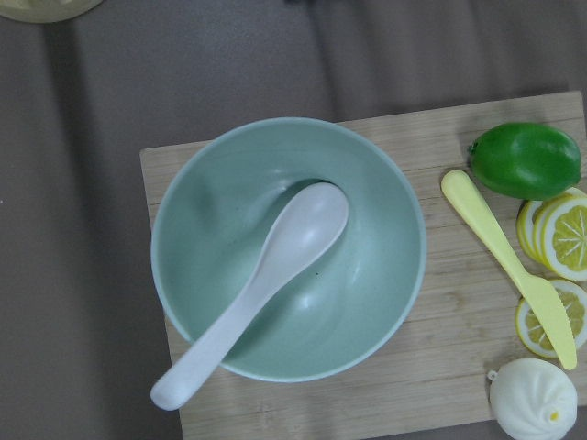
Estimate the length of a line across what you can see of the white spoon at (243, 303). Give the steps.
Physical span ≈ 14.8 cm
Opposite edges: (158, 405), (339, 189)
Span in the image = √((339 − 158)² + (405 − 189)²) = 282 px
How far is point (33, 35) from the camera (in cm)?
31.9
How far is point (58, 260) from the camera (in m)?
0.324
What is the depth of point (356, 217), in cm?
25.2
